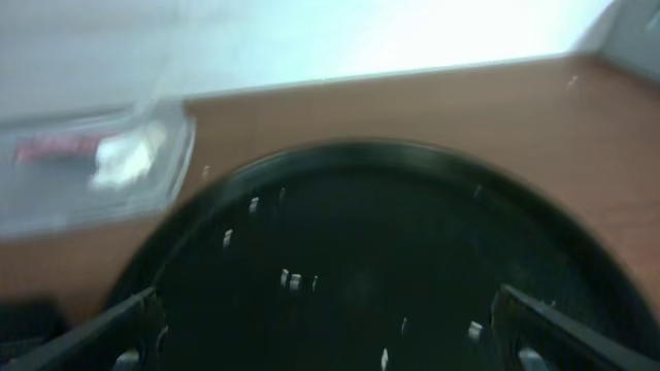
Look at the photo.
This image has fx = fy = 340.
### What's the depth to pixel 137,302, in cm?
8.3

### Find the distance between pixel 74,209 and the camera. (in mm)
342

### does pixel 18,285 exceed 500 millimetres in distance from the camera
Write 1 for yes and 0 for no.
0

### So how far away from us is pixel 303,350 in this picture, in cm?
21.7

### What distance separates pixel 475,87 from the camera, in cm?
52.4

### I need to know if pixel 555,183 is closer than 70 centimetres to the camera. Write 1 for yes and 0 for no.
1

